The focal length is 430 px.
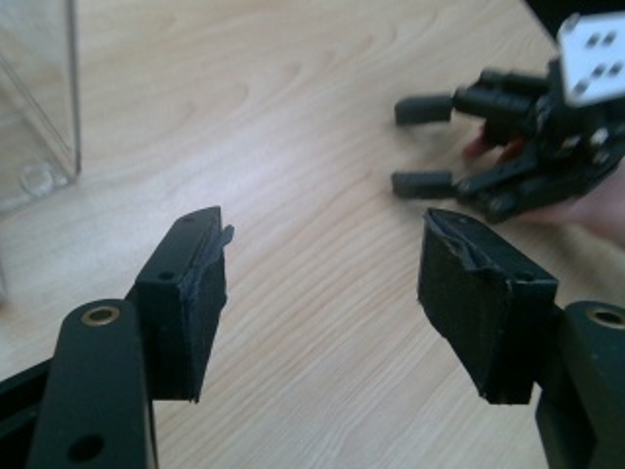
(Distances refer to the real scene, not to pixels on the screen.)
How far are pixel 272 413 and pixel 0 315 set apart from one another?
140mm

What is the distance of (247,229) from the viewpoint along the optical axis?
0.251 metres

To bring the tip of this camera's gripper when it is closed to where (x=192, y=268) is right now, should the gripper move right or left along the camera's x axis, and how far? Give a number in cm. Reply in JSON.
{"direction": "left", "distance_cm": 2.4}

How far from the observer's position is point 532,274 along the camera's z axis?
0.075 meters

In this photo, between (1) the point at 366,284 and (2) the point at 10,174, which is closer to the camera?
(2) the point at 10,174

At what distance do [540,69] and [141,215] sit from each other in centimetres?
43.9

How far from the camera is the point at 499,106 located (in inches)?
11.77

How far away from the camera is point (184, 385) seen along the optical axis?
7.7 cm

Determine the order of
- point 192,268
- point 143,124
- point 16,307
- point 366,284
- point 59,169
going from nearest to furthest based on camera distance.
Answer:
point 192,268 → point 16,307 → point 59,169 → point 143,124 → point 366,284

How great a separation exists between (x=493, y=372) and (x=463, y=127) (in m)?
0.330

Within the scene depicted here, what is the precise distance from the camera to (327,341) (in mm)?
251

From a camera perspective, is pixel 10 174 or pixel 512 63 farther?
pixel 512 63

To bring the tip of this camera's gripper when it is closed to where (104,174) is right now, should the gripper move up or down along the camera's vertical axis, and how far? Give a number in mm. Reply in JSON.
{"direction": "up", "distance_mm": 34}

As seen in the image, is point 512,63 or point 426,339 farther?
point 512,63

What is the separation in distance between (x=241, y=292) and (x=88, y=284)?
0.260 feet

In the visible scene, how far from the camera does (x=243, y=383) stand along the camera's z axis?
0.222 metres

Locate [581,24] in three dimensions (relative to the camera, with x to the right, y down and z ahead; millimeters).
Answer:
(145, -114, 240)

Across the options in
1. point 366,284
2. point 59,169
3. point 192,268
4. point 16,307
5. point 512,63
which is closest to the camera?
point 192,268

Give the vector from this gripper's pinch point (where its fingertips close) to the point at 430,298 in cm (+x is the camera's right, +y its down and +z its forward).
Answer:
(2.6, 1.3, -1.1)

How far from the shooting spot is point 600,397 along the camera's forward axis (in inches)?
2.31

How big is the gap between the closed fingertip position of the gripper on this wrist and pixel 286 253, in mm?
147

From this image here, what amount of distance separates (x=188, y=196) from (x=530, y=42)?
424mm

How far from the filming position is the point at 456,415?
0.903 feet

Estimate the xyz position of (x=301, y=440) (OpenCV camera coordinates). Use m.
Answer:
(-0.006, 0.110, 0.226)

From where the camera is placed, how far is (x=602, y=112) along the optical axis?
247 mm

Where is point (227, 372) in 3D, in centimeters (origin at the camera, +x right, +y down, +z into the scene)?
(-4.5, 7.2, 22.0)

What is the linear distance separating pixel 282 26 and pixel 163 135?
0.138 m
